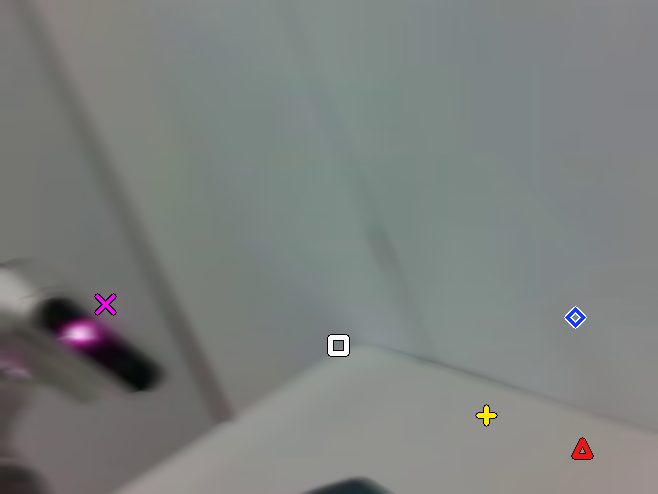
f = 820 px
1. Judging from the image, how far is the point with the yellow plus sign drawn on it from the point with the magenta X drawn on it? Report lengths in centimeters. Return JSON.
{"result_cm": 92.1}
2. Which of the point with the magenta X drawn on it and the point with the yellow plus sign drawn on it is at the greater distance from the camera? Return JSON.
{"result": "point with the magenta X drawn on it"}
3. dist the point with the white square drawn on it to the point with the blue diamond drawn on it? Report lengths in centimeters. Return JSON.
{"result_cm": 38.8}
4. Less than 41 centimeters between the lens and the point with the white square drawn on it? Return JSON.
{"result": false}
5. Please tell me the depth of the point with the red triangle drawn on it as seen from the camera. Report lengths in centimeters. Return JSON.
{"result_cm": 57.2}
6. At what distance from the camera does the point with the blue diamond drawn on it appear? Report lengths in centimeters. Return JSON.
{"result_cm": 56.6}
